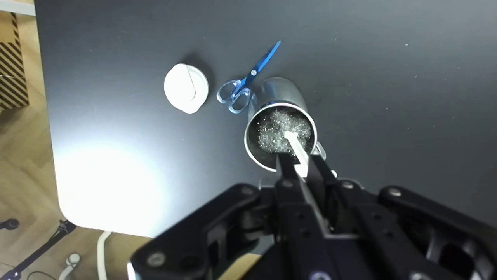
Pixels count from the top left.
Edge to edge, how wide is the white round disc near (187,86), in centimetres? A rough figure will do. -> It's about 9 centimetres across.
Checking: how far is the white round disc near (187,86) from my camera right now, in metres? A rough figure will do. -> The camera is 0.55 metres from the white round disc near (187,86).
